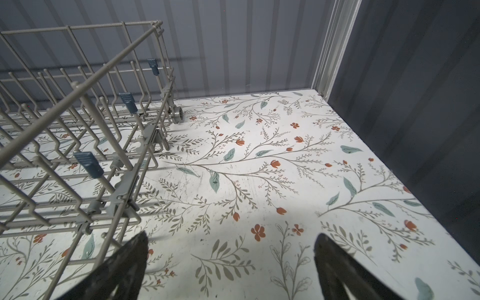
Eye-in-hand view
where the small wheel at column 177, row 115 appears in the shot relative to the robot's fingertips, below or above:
Above
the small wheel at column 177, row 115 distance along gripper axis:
25.6 cm
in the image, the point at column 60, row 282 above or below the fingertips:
Below
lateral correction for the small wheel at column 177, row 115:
Left: 11.0 cm
